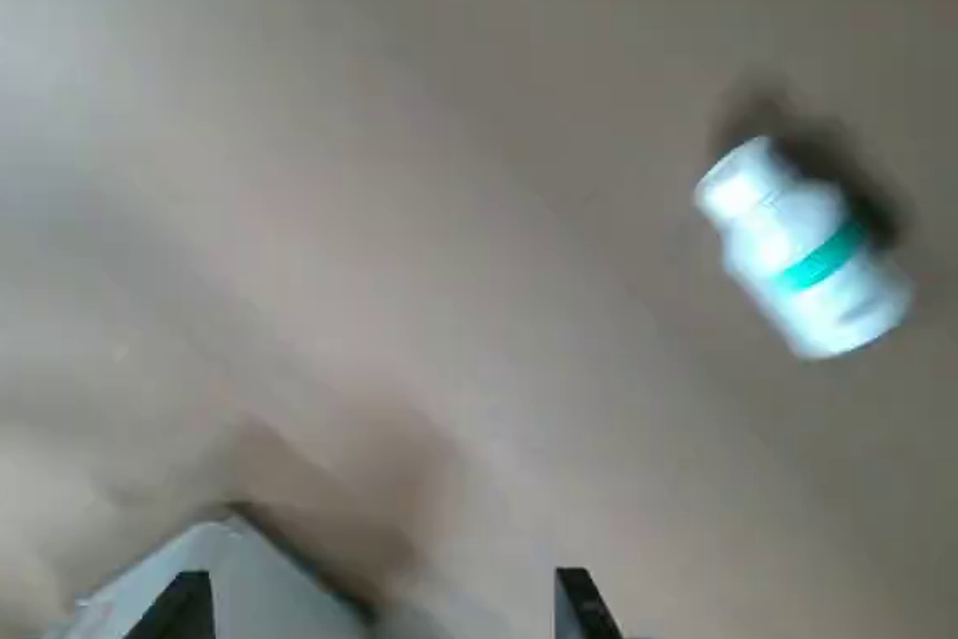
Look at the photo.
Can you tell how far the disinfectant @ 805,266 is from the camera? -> 27.5 centimeters
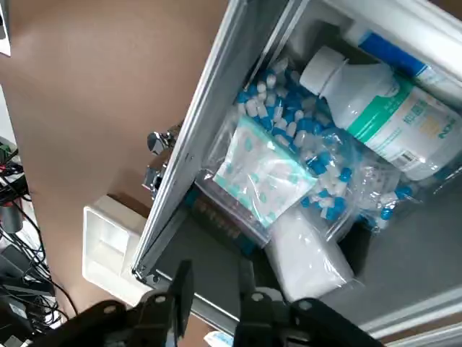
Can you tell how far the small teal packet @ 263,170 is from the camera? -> 20.1 centimeters
